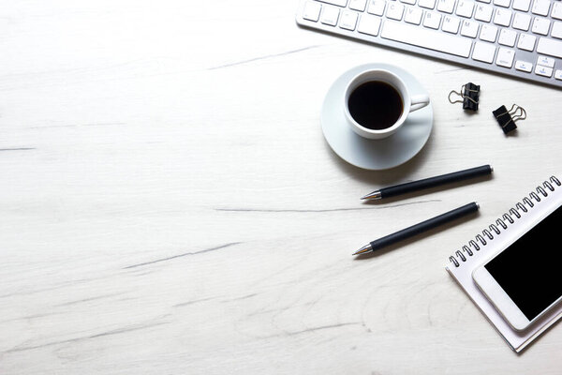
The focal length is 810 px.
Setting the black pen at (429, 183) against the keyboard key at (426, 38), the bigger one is the black pen.
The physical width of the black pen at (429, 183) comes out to 9 mm.
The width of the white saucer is 117 mm.
